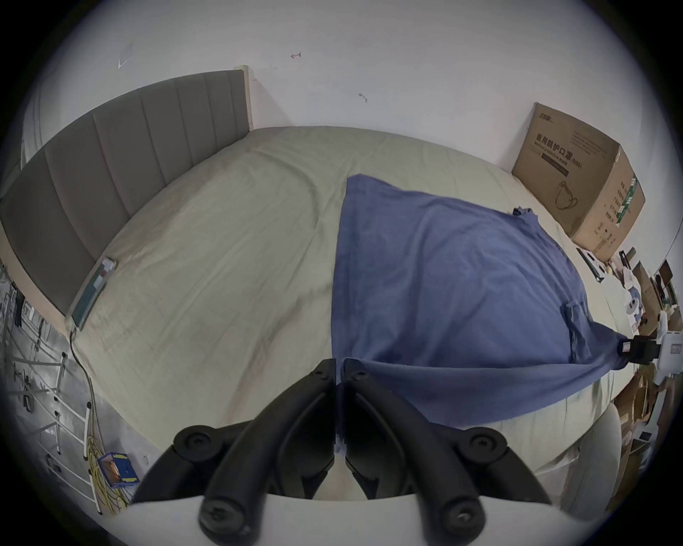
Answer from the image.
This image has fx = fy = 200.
Query: What distance is there between the point at x=278, y=319 and the point at x=469, y=230? Give it in cm.
Result: About 36.7 cm.
Query: Could you figure out which of the point at x=185, y=359 and the point at x=355, y=393 is farther away?
Result: The point at x=185, y=359.
Query: Determine whether the point at x=340, y=263 or the point at x=210, y=198 is closer to the camera.
Result: The point at x=340, y=263.
Query: For the point at x=469, y=230 and the point at x=278, y=319, how much farther from the camera is the first? Give it in cm.
Result: About 13.0 cm.
Query: I want to know how far the point at x=185, y=359 is from the point at x=210, y=198. Give it in cm.
Result: About 34.4 cm.
Query: what is distance of the point at x=330, y=305 to the camera
Give it in cm.
Result: About 22.4 cm.
Query: How far would I have to move to get from the point at x=355, y=393 to the point at x=340, y=263 in a straight line? Give it in cm.
Result: About 19.5 cm.
